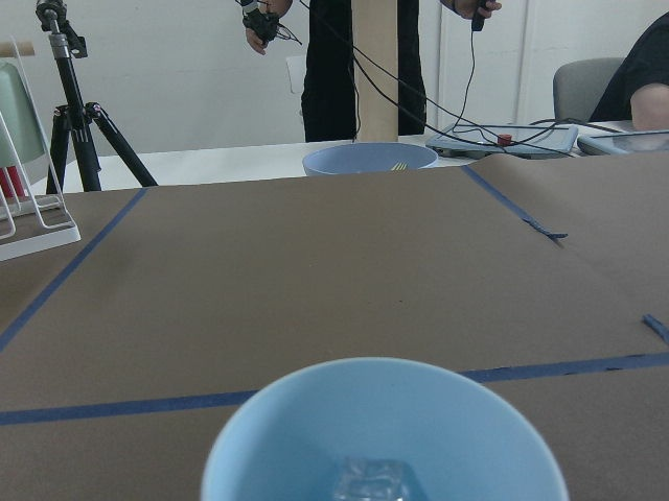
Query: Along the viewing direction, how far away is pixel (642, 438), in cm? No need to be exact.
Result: 21 centimeters
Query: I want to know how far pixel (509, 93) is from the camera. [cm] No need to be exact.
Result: 248 centimeters
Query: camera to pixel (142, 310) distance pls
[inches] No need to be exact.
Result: 13 inches
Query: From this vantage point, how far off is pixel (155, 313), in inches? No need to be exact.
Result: 13 inches
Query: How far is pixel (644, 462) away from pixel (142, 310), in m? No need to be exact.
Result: 0.30 meters
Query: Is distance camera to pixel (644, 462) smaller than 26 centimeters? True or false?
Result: true
